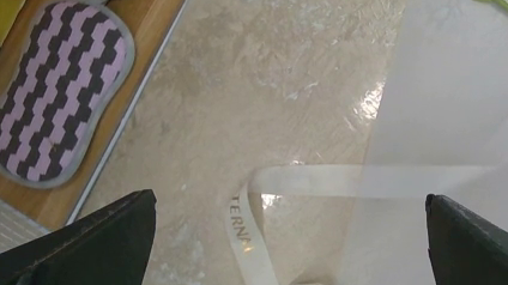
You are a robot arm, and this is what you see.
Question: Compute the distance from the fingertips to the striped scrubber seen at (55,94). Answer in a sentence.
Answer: The distance separating the striped scrubber seen at (55,94) from the fingertips is 11.5 inches.

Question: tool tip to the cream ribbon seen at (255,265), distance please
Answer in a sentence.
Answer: Measured at the fingertips, my distance to the cream ribbon seen at (255,265) is 9.1 inches.

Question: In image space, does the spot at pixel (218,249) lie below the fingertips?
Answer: Yes.

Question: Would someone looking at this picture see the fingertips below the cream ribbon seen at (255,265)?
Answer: No.

